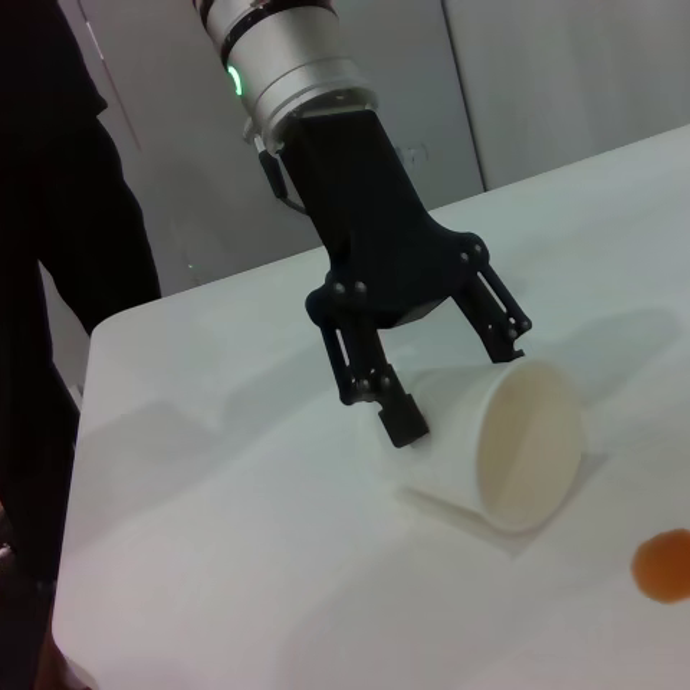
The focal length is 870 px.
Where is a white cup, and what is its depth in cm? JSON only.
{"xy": [515, 470], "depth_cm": 38.0}
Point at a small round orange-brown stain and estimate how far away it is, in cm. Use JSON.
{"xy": [674, 567], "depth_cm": 33.7}
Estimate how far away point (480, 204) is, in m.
0.76
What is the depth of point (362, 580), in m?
0.37
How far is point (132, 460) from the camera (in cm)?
49.9
